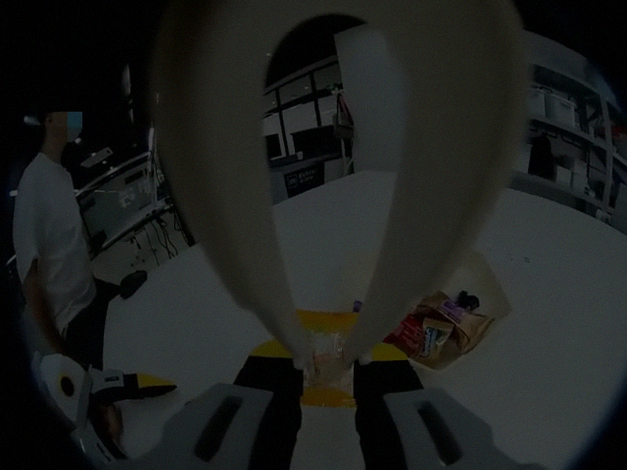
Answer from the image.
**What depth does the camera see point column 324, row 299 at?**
26.1cm

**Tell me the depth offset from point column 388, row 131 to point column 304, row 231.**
-154.9cm

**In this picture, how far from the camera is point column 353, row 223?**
45.0cm

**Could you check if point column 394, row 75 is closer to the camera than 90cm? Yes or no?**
No

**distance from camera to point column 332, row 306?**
24.7cm

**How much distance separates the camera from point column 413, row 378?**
6.5cm

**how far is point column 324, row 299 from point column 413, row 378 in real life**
20.0cm

